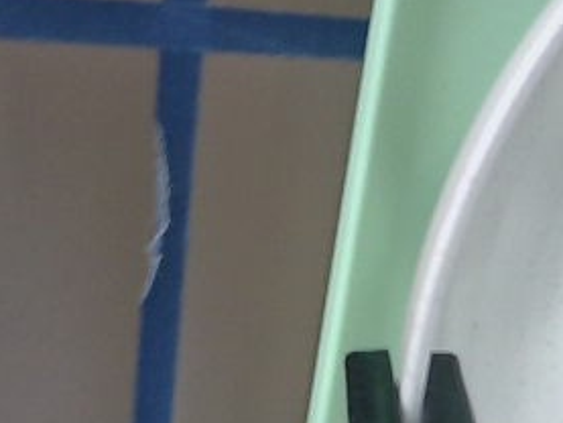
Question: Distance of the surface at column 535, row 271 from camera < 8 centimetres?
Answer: Nope.

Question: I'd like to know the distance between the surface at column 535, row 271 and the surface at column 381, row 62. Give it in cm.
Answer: Approximately 7.8 centimetres.

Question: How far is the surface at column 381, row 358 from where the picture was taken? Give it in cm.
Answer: Around 15.3 centimetres.

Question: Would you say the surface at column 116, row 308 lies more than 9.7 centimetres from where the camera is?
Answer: Yep.

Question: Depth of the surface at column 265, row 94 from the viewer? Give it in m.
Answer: I'd estimate 0.219 metres.

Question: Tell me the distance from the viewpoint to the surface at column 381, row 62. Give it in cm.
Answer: That's 22.5 centimetres.

